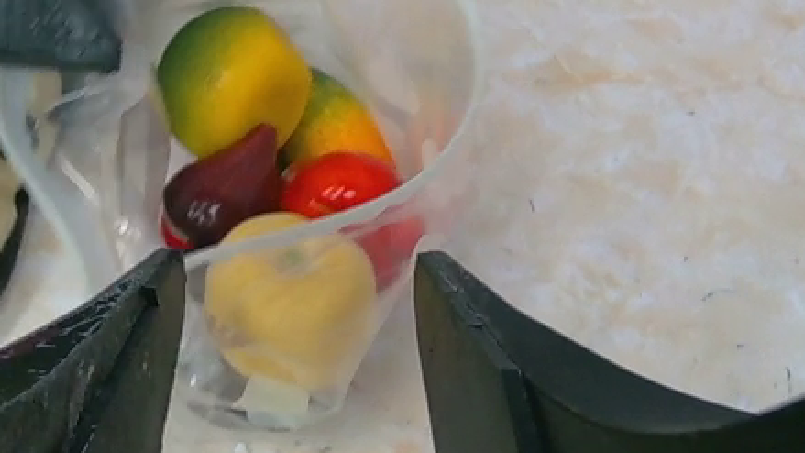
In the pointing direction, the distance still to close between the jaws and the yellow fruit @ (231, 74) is 15 centimetres.
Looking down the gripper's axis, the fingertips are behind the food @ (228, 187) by 10 centimetres.
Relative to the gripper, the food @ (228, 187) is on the left.
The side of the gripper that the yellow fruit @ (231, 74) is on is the left.
